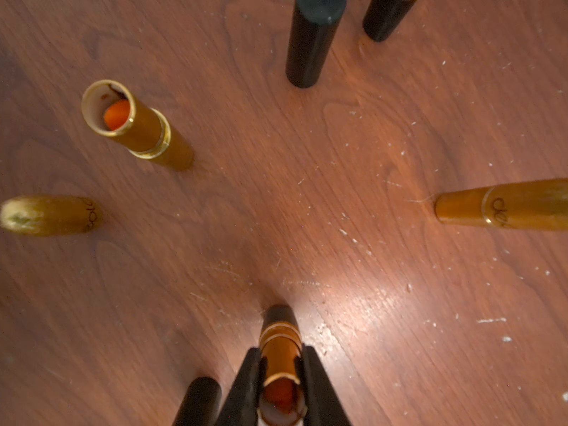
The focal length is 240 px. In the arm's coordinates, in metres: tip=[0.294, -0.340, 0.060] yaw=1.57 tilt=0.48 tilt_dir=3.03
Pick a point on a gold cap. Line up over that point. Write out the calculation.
Gold cap: at (33, 215)
Where the gripper would land: (283, 354)
Gap right in the picture ~ -0.105 m
Gap up in the picture ~ 0.053 m
Picture right, in the arm's axes = (cos(yaw), sin(yaw)) = (cos(1.57), sin(1.57)) = (0.001, 1.000)
Picture up, in the arm's axes = (-sin(yaw), cos(yaw)) = (-1.000, 0.001)
Move = gap right * picture right + gap up * picture up = -0.105 * (0.001, 1.000) + 0.053 * (-1.000, 0.001) = (-0.053, -0.105) m
Goal = tip + move = (0.294, -0.340) + (-0.053, -0.105) = (0.241, -0.445) m
Length of the move = sqrt((-0.053)**2 + (-0.105)**2) = 0.118 m
Lined up to begin with (within 0.02 m)? 0.118 >= 0.02, so no
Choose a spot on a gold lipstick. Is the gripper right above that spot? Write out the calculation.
Gold lipstick: at (563, 206)
Where the gripper would land: (283, 354)
Gap right in the picture ~ 0.101 m
Gap up in the picture ~ 0.055 m
Picture right, in the arm's axes = (cos(yaw), sin(yaw)) = (cos(1.57), sin(1.57)) = (0.001, 1.000)
Picture up, in the arm's axes = (-sin(yaw), cos(yaw)) = (-1.000, 0.001)
Move = gap right * picture right + gap up * picture up = 0.101 * (0.001, 1.000) + 0.055 * (-1.000, 0.001) = (-0.055, 0.101) m
Goal = tip + move = (0.294, -0.340) + (-0.055, 0.101) = (0.239, -0.239) m
Length of the move = sqrt((-0.055)**2 + 0.101**2) = 0.115 m
Lined up (within 0.02 m)? 0.115 >= 0.02, so no
